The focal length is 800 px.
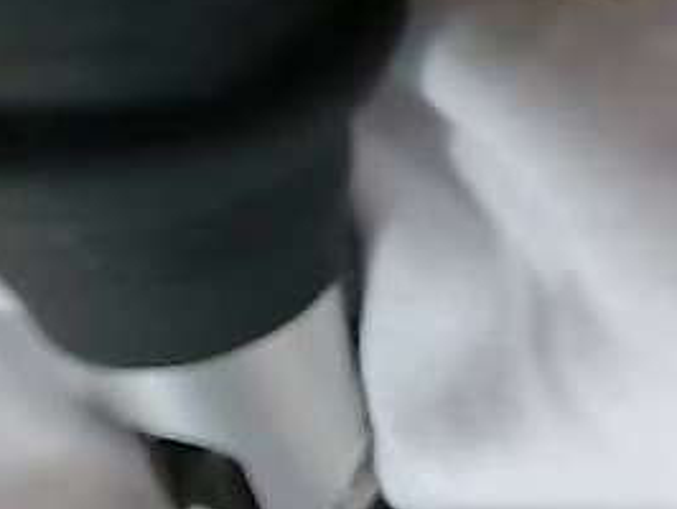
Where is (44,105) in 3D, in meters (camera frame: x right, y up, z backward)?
(-0.022, 0.011, -0.066)

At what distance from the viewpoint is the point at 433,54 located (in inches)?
3.32

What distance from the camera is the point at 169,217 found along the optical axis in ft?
0.242

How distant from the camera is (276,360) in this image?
88mm

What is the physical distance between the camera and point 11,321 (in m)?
0.105

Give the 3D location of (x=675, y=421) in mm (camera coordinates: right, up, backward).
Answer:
(35, -18, -79)

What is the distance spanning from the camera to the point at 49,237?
2.97 inches

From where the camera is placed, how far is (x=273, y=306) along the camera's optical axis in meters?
0.085

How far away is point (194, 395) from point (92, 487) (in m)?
0.026

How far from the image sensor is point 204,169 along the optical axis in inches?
2.72

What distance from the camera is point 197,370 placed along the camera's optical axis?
90mm

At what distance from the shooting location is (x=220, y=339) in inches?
3.42

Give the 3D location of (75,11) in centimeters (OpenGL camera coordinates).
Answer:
(-1.7, 1.6, -5.9)

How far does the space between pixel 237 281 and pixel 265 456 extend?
0.085 feet
